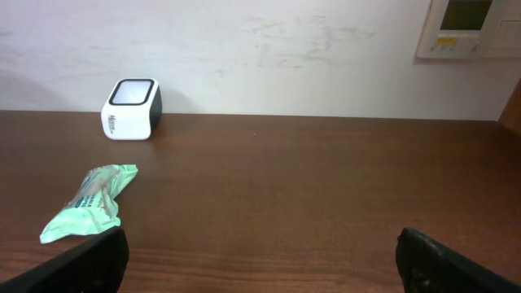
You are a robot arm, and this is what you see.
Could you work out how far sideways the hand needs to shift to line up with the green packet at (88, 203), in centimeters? 19.9 centimeters left.
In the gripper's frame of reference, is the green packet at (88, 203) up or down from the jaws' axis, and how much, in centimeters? 11.7 centimeters down.
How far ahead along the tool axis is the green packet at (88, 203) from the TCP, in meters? 0.177 meters.
